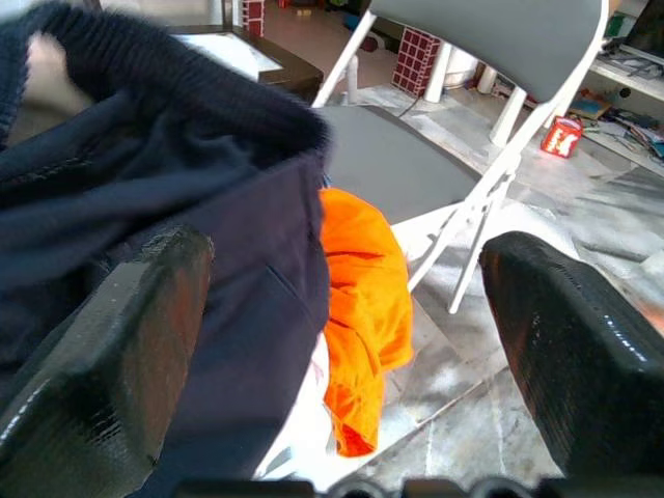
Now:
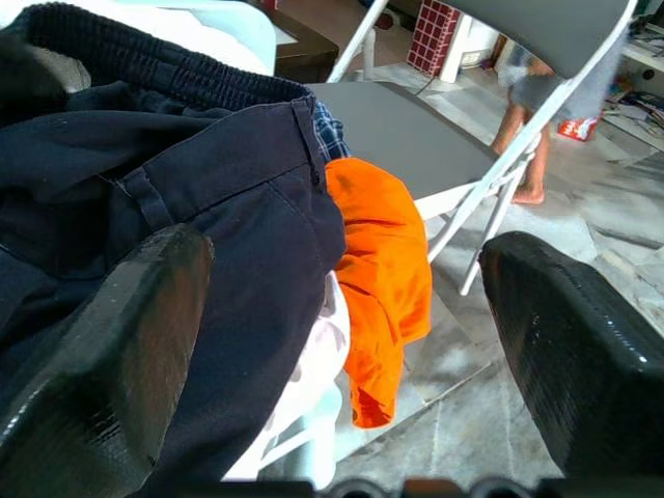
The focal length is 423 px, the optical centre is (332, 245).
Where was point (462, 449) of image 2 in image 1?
[455, 470]
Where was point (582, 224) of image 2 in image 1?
[568, 240]
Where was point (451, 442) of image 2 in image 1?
[444, 463]
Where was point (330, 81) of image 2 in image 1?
[315, 106]
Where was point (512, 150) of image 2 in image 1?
[494, 170]
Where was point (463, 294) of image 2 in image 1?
[452, 312]
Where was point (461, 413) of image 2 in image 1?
[453, 433]
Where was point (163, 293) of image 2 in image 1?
on the gripper
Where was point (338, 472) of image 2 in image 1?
out of view
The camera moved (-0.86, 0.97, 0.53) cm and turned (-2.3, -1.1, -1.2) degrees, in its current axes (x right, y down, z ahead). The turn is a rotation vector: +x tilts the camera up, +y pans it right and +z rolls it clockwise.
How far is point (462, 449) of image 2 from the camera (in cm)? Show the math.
In image 1: (455, 470)
Lens distortion: small
With the camera's turn undone = (455, 470) rotated by (2.3, 1.1, 1.2) degrees = (457, 452)
Shift in x = 457 − 462 = -5 px, too small to triangulate
Depth by eye ≈ 80.3 cm
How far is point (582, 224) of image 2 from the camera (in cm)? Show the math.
In image 1: (568, 240)
Lens distortion: small
With the camera's turn undone = (568, 240) rotated by (2.3, 1.1, 1.2) degrees = (579, 228)
Shift in y = 228 − 224 = 4 px, too small to triangulate
Depth by eye ≈ 135.9 cm
